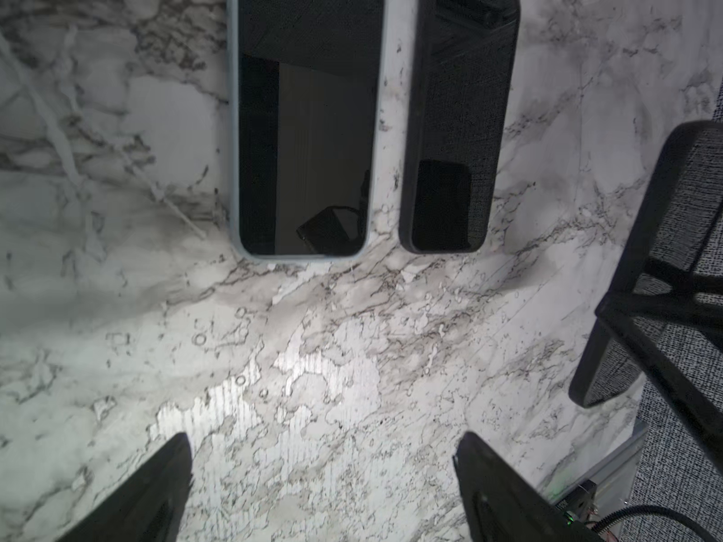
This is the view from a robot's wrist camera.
Q: So if I just push forward from here, do I pass within 5 cm of the phone @ (305, 49)? (yes/no)
A: no
Q: how far till the fingertips are even with the phone @ (305, 49)
In centimetres, please.
A: 10.0 cm
